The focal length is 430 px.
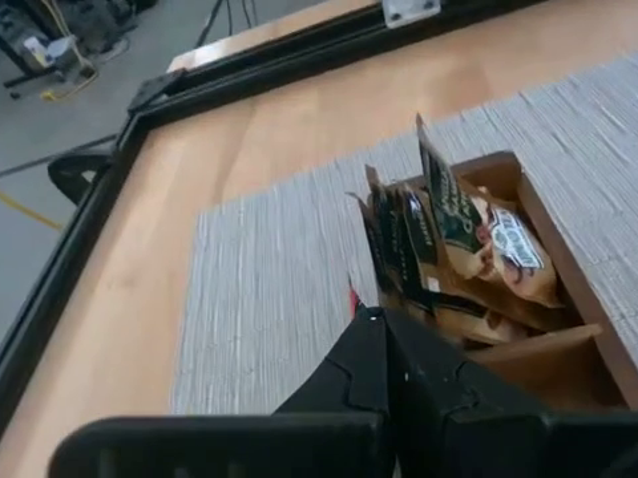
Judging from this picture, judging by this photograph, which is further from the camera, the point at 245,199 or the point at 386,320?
the point at 245,199

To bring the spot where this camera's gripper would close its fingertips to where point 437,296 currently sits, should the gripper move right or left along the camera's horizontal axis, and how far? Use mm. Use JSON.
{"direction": "right", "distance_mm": 22}

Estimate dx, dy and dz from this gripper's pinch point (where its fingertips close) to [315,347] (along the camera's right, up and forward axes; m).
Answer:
(-0.016, -0.039, 0.128)

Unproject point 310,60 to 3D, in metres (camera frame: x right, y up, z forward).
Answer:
(-0.008, 0.178, 0.431)

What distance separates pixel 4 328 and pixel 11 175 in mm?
1551

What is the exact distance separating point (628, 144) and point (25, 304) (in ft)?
1.408

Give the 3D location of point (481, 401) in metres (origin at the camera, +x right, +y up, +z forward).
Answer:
(0.023, -0.023, 0.059)

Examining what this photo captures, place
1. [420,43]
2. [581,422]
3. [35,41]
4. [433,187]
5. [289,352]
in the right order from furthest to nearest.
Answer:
1. [35,41]
2. [420,43]
3. [289,352]
4. [433,187]
5. [581,422]

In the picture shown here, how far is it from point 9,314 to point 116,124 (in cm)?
141.6

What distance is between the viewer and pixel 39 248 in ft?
7.298

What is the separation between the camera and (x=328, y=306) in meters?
0.251

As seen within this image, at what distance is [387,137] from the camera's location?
1.086ft

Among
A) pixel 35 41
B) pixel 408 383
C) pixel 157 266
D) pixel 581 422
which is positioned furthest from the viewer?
pixel 35 41

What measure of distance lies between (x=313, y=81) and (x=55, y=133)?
11.082ft

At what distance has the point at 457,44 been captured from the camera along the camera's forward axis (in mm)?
379

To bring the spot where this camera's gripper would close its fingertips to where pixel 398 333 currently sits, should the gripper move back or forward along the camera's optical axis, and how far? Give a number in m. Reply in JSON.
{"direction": "back", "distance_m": 0.023}

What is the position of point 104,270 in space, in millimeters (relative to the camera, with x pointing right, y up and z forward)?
(-176, -26, 359)

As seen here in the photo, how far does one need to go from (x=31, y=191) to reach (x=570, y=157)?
10.226 ft

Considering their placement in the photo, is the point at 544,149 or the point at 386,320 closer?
the point at 386,320

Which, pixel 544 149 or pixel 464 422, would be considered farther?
pixel 544 149

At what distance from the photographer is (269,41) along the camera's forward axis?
1.601ft

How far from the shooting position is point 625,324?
0.604ft

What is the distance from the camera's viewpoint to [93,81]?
360.2 cm

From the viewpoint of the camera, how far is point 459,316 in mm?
132

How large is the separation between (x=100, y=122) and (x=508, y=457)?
340.2 centimetres

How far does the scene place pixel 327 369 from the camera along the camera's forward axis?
71mm

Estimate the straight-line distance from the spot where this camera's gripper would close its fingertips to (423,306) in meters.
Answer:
0.029
